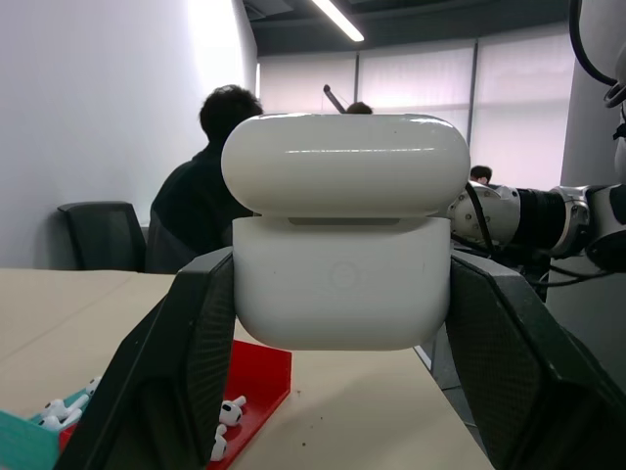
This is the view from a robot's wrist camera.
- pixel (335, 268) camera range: 8.5 centimetres
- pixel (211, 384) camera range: 7.2 centimetres
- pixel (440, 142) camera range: 7.8 centimetres
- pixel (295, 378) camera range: 36.5 centimetres
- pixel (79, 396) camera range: 30.6 centimetres
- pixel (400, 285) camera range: 8.4 centimetres
